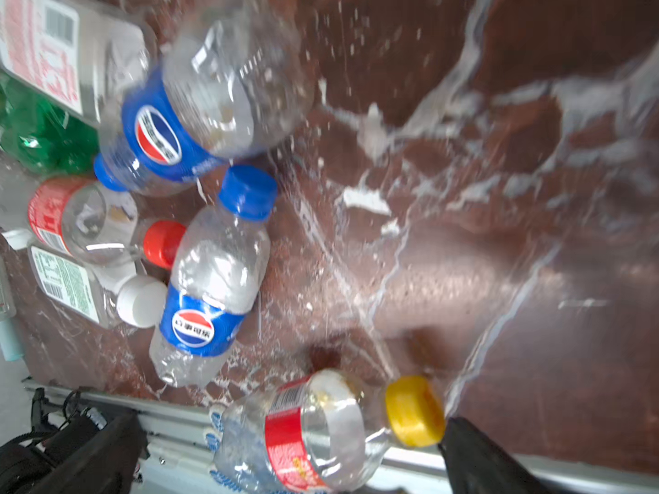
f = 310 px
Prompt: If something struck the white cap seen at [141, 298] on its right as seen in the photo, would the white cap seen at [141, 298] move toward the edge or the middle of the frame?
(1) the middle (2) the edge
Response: (2) the edge

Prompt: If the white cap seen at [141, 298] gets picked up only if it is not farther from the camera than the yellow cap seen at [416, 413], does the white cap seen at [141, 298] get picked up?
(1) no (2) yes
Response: (1) no

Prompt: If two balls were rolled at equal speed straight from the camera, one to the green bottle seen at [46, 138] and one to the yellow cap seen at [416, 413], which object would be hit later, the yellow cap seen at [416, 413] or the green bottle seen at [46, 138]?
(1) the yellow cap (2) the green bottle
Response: (2) the green bottle

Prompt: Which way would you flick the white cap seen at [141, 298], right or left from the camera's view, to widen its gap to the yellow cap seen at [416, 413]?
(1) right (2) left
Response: (2) left

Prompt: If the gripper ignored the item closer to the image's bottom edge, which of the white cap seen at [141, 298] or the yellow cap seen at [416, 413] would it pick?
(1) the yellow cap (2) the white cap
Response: (2) the white cap

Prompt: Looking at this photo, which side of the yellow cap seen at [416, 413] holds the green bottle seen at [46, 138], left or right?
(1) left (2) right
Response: (1) left

